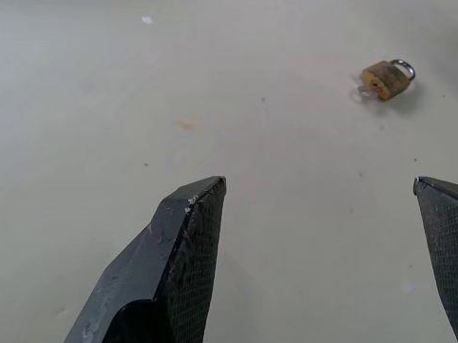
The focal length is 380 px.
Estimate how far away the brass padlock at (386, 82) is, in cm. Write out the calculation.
Actual size ~ 2.2 cm
Endpoints: (377, 64), (394, 96)
Size in the image = sqrt((394 - 377)**2 + (96 - 64)**2) = 36 px
Distance = focal length * actual size / size in the image = 380 * 2.2 / 36 = 23.2 cm
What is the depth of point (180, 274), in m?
0.066
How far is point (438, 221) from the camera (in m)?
0.091
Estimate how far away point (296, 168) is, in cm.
17.5
